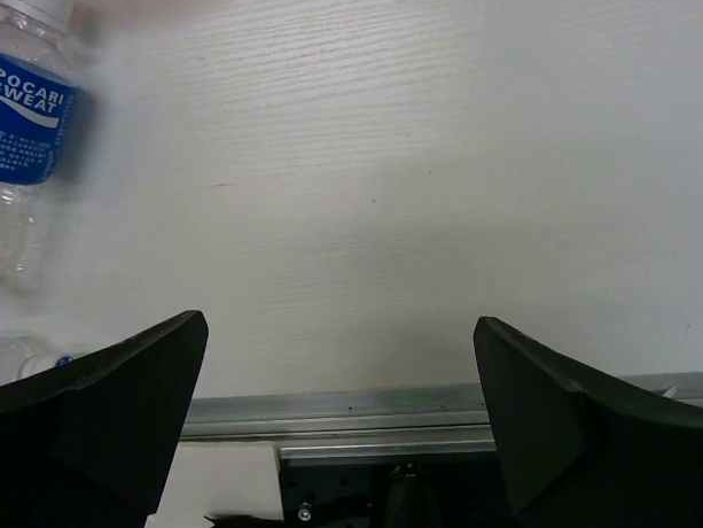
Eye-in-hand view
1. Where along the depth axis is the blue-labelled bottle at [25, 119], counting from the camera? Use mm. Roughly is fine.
Approx. 265 mm
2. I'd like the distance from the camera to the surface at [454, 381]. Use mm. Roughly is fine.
Approx. 321 mm
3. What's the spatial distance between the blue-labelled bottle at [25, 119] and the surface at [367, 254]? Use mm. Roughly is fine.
Approx. 221 mm
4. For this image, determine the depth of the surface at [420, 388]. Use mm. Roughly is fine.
Approx. 327 mm
